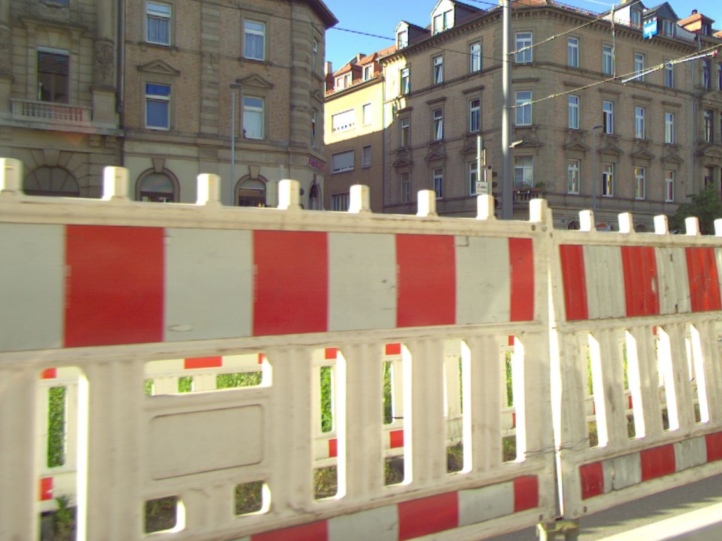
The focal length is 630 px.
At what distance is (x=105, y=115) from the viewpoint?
2564 centimetres

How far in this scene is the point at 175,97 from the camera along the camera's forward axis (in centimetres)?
2723

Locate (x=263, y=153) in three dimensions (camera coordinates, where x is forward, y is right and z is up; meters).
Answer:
(28.98, -4.42, 5.17)

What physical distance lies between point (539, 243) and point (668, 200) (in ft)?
38.9

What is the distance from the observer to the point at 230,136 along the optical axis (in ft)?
91.9

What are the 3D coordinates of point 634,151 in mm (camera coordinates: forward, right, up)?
(39475, 17853, 7452)

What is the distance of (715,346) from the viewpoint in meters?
5.57

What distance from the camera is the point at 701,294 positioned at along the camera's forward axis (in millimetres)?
2510

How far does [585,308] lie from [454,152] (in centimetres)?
3911

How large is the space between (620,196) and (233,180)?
2497 centimetres

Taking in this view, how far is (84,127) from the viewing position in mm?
25289

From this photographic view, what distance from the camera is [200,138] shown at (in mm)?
27524

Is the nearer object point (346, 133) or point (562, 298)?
point (562, 298)

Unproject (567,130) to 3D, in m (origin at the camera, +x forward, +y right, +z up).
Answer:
(37.10, 12.53, 8.16)

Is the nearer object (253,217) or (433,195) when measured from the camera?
(253,217)

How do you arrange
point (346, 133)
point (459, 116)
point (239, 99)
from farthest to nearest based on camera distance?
point (346, 133) > point (459, 116) > point (239, 99)

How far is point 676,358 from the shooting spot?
5.29 m

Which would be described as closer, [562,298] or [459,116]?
[562,298]

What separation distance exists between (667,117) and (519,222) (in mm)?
14368

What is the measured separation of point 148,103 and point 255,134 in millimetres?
4597

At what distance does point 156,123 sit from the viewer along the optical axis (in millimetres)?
27153

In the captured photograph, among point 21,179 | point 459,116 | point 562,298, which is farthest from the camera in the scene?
point 459,116

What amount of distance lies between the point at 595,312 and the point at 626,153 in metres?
41.5
